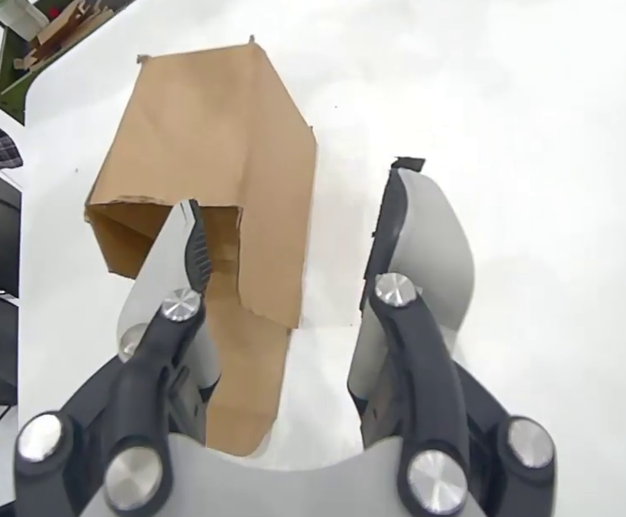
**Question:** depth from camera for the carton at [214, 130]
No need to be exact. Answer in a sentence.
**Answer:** Measured from the camera, the carton at [214, 130] is 164 mm away.

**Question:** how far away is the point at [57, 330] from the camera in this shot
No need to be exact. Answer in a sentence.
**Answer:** Relative to the camera, the point at [57, 330] sits at a depth of 279 mm.

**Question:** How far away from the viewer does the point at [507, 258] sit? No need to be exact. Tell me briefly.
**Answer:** The point at [507, 258] is at a depth of 187 mm.

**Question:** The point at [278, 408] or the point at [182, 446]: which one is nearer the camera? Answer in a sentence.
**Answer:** Of the point at [278, 408] and the point at [182, 446], the camera is closer to the point at [182, 446].

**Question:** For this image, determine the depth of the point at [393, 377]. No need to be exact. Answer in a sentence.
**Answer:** Measured from the camera, the point at [393, 377] is 78 mm away.

